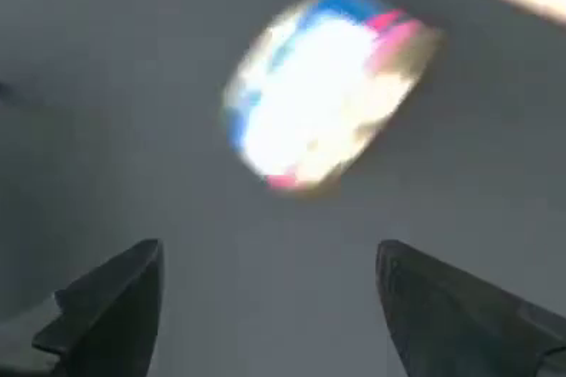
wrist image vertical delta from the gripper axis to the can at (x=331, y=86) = 1.3 inches up.
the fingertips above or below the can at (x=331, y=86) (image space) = Below.
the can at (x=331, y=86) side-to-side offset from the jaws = 1.0 inches to the right.
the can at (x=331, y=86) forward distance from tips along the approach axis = 2.7 inches.
